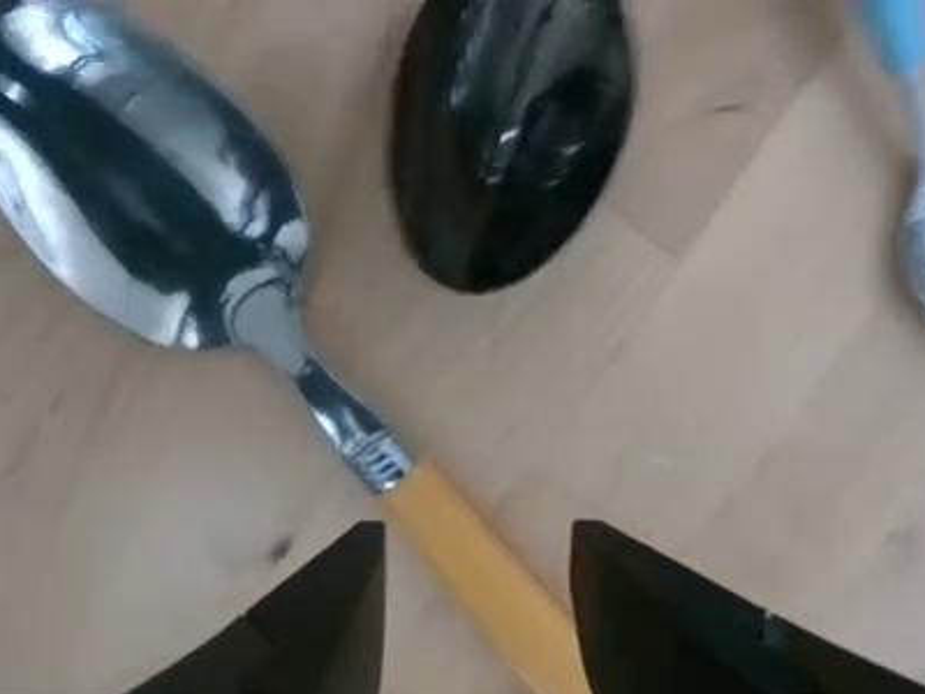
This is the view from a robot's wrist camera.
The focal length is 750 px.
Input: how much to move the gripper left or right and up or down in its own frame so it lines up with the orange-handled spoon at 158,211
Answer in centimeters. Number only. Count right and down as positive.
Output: -4.7, -4.6
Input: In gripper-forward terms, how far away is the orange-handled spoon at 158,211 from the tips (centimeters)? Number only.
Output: 2.0
